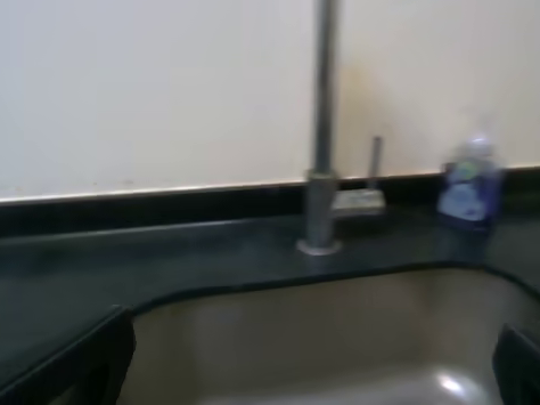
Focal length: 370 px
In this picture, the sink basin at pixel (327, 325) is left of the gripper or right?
Right
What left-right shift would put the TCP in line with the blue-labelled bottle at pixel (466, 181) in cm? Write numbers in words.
Right: nineteen centimetres
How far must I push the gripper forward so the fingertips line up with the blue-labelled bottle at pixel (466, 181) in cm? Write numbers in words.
Thirty-seven centimetres
